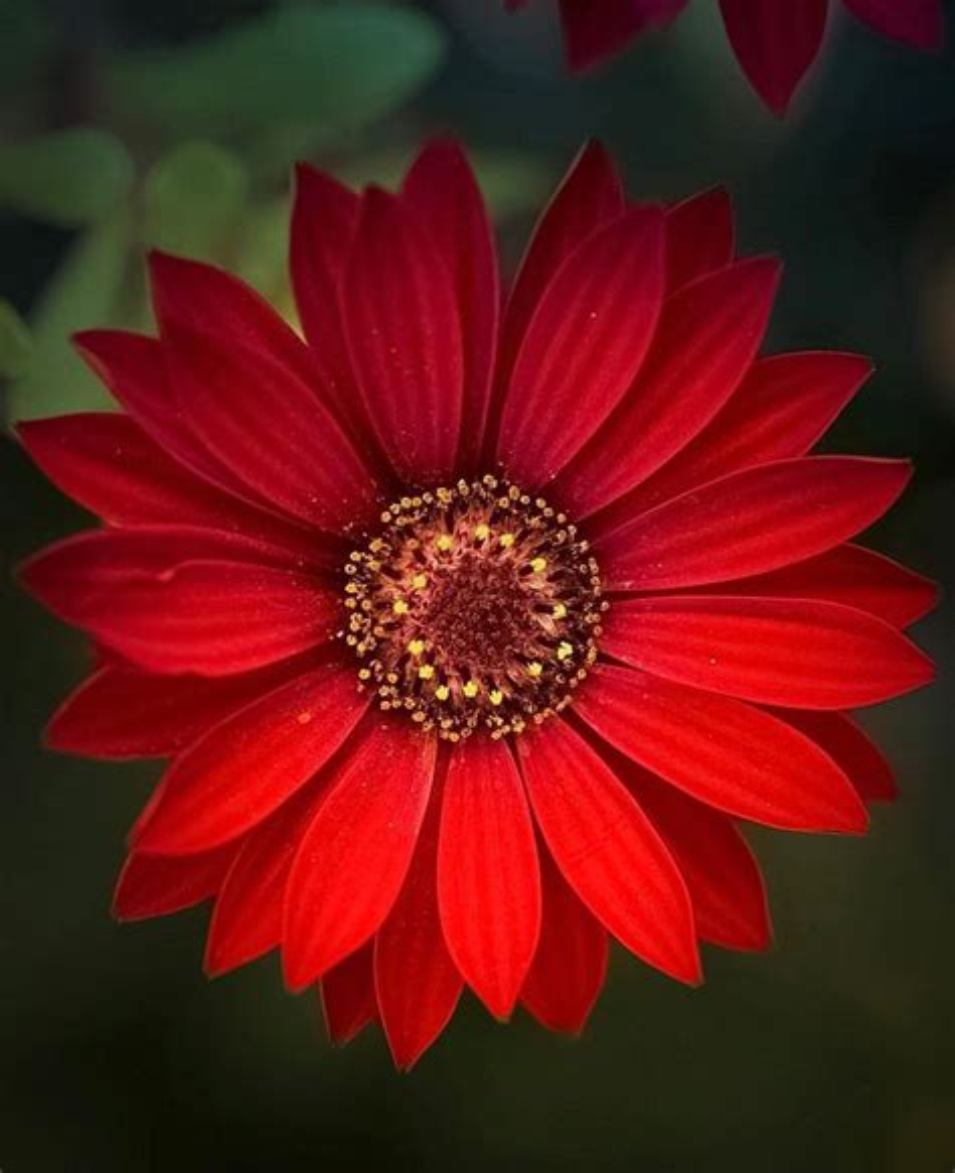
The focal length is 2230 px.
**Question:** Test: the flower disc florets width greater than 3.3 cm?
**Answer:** No.

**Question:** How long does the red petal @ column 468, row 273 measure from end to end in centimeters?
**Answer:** 2.3 cm.

